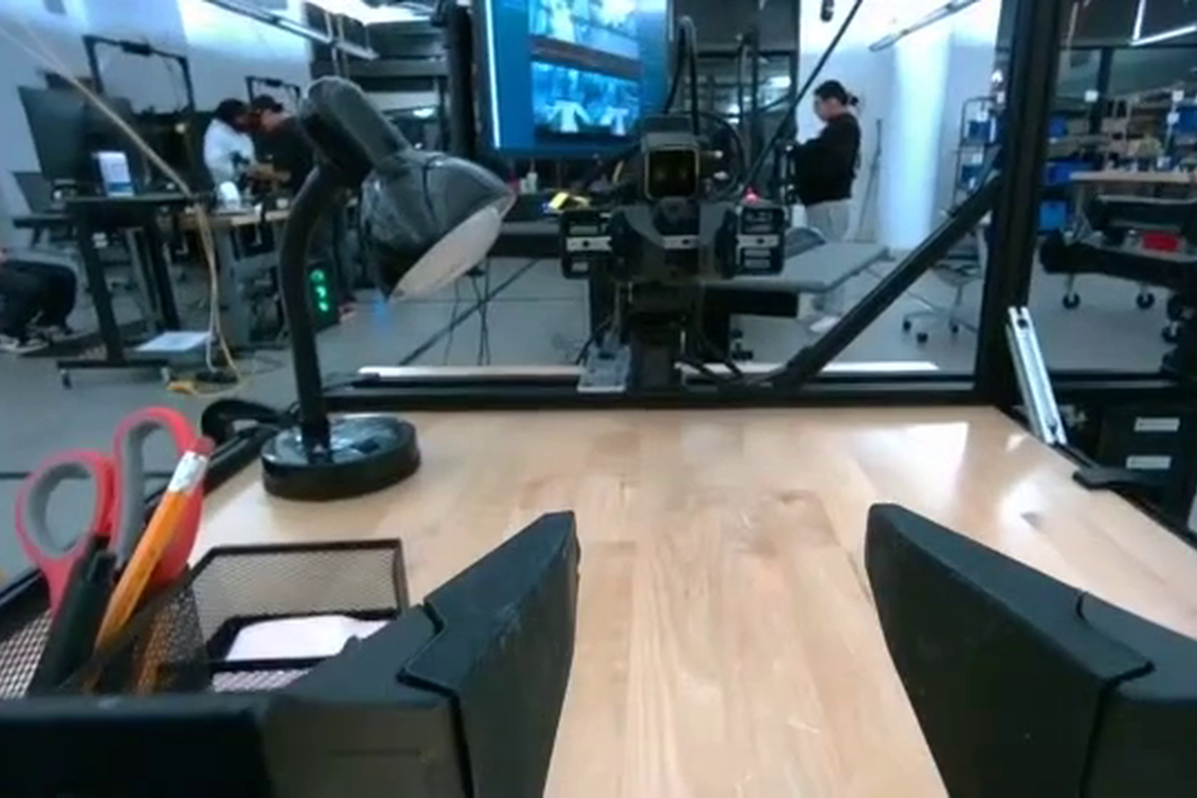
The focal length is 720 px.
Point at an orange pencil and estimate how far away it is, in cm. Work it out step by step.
Location: (185, 484)
Endpoints: (102, 645), (207, 440)
Span in the image = sqrt((207 - 102)^2 + (645 - 440)^2) = 230 px
Real span ≈ 7.8 cm
Depth = focal length * real span / span in the image = 720 * 7.8 / 230 = 24.4 cm
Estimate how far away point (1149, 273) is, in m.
0.704
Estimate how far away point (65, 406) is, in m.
3.621
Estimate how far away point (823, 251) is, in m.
1.458
